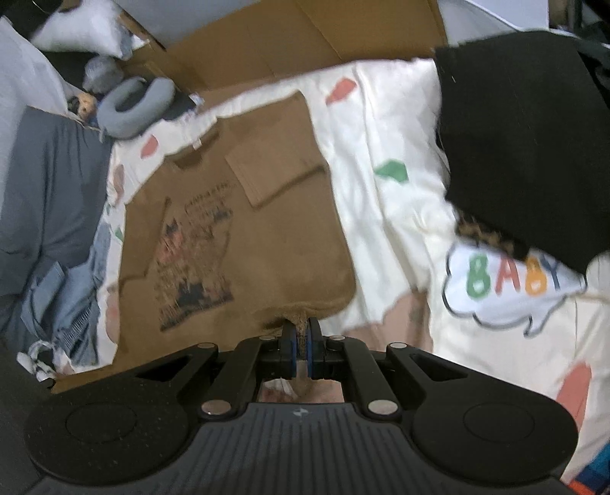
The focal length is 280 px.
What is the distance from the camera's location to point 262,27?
1.554ft

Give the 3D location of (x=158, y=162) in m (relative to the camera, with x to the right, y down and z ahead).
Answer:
(-0.404, -0.272, 0.684)

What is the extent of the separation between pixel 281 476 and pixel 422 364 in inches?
2.31

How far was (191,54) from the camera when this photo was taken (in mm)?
623

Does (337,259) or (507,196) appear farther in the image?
(337,259)

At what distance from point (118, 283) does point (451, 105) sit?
0.751 metres

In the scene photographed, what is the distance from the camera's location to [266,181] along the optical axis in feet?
1.488

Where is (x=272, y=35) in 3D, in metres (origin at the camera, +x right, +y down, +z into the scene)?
(-0.071, -0.509, 0.494)

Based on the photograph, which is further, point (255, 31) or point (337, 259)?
point (255, 31)

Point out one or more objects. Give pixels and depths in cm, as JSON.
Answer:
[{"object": "white patterned bedspread", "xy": [385, 228], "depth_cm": 32.5}, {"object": "black garment", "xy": [525, 144], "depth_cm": 20.4}, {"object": "grey neck pillow", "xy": [133, 104], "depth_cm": 70.2}, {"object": "brown T-shirt", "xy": [266, 236], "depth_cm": 42.4}]

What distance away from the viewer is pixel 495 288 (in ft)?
0.795

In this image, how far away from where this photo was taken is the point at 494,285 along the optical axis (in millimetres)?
244

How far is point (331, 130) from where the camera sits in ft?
1.429

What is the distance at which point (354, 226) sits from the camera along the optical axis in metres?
0.354

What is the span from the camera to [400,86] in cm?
38.9

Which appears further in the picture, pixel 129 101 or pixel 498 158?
pixel 129 101

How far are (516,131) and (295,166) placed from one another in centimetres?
32.3

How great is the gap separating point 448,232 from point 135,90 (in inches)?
40.73
